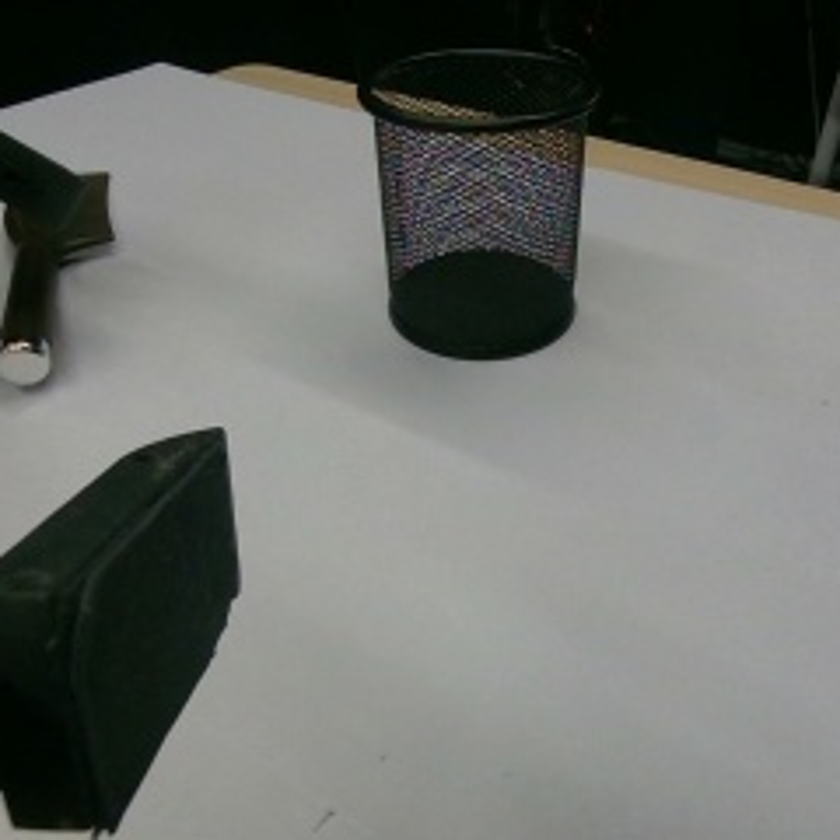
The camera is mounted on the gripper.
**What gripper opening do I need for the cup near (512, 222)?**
7.5 cm

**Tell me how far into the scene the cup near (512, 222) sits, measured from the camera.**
27.7 cm

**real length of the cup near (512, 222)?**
12.7 cm

